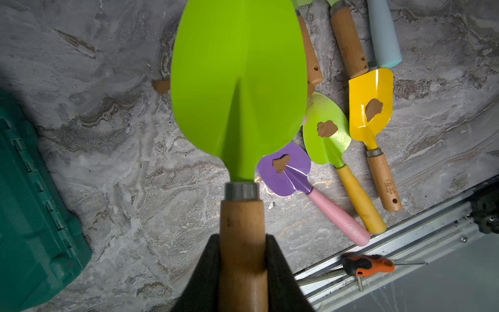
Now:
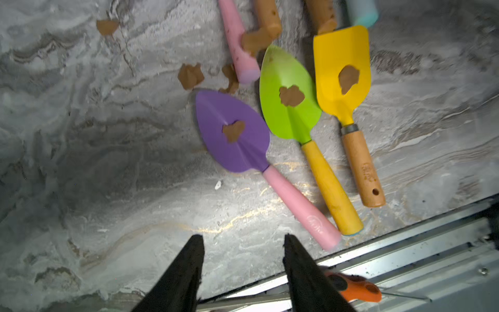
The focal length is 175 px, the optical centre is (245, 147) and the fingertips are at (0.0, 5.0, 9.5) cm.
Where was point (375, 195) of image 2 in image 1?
[394, 203]
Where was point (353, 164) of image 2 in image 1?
[377, 180]
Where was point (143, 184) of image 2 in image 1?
[211, 213]
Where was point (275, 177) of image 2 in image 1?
[318, 198]
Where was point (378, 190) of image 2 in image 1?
[396, 199]
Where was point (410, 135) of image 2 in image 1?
[419, 148]
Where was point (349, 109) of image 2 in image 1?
[373, 135]
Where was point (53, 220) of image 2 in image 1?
[143, 250]
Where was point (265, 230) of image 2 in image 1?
[308, 233]
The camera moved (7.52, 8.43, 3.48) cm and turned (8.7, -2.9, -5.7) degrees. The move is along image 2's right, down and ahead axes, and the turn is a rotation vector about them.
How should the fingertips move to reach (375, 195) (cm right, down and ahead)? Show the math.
Match in image 1: (394, 203)
Lens distortion: small
With the camera's turn undone = (394, 203) rotated by (-8.7, 2.9, 5.7) degrees = (413, 255)
Disparity in y = 255 − 195 = 60 px
Pixels from centre = 255 − 147 = 108 px
Depth = (focal length × move down − pixels from centre × move ahead) ÷ disparity = (175 × 8.43 − 108 × 3.48) ÷ 60 = (1475.25 − 375.84) ÷ 60 = 1099.41 ÷ 60 = 18.3 cm
Right of the camera ≈ 13.6 cm
Down from the camera ≈ 4.7 cm
Offset = (right, down, depth) − fingertips = (13.6, 4.7, 18.3) − (0.0, 5.0, 9.5) = (13.6, -0.3, 8.8) cm
Would the fingertips close on that exact spot? no
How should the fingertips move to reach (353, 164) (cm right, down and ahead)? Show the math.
Match in image 1: (377, 180)
Lens distortion: small
With the camera's turn undone = (377, 180) rotated by (-8.7, 2.9, 5.7) degrees = (393, 225)
Disparity in y = 225 − 164 = 61 px
Pixels from centre = 225 − 147 = 78 px
Depth = (focal length × move down − pixels from centre × move ahead) ÷ disparity = (175 × 8.43 − 78 × 3.48) ÷ 61 = (1475.25 − 271.44) ÷ 61 = 1203.81 ÷ 61 = 19.7 cm
Right of the camera = (x − centre x) × depth ÷ focal length = (353 − 245) × 19.7 ÷ 175 = 12.2 cm
Down from the camera = (y − centre y) × depth ÷ focal length = (164 − 147) × 19.7 ÷ 175 = 1.9 cm
Offset = (right, down, depth) − fingertips = (12.2, 1.9, 19.7) − (0.0, 5.0, 9.5) = (12.2, -3.1, 10.2) cm
Would the fingertips close on that exact spot? no
